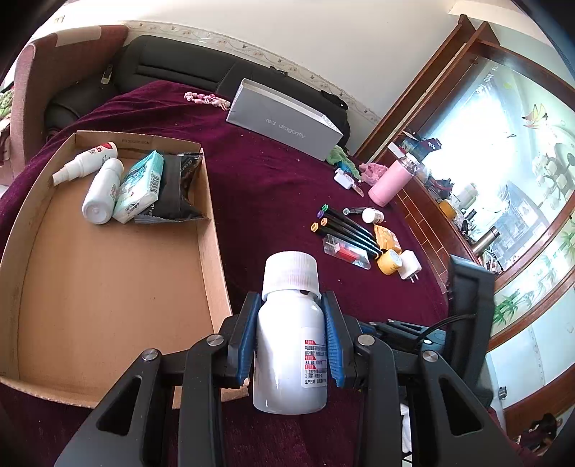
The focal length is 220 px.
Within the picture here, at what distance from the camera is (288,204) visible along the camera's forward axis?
35.3 centimetres

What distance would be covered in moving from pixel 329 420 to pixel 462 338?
0.14 meters

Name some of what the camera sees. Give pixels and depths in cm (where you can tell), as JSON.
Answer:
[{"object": "pale blue tissue pack", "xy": [137, 187], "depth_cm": 16.5}, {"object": "black pouch", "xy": [178, 190], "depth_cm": 19.1}, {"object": "dark red cloth", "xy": [272, 187], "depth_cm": 36.3}, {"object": "open cardboard box", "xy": [212, 229], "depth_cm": 19.5}, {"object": "white spray bottle", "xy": [87, 161]}]

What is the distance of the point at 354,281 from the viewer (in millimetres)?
318

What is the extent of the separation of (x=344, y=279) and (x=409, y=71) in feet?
6.94

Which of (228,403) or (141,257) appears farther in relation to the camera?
(141,257)

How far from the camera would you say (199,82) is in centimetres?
102.7

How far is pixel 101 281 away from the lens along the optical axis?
0.13 m

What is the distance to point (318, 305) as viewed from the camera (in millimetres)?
107

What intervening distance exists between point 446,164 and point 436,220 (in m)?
0.48

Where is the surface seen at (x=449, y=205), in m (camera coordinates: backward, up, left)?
(-0.921, 0.198, -0.846)

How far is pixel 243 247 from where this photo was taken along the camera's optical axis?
0.25 metres

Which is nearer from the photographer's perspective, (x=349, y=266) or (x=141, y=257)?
(x=141, y=257)

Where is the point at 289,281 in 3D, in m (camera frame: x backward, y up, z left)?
(-0.104, -0.018, -0.001)

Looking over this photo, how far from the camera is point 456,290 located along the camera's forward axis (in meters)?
0.11

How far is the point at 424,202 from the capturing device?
1052 millimetres

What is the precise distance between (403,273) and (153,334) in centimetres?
43.3

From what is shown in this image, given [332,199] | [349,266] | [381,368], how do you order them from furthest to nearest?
[332,199]
[349,266]
[381,368]
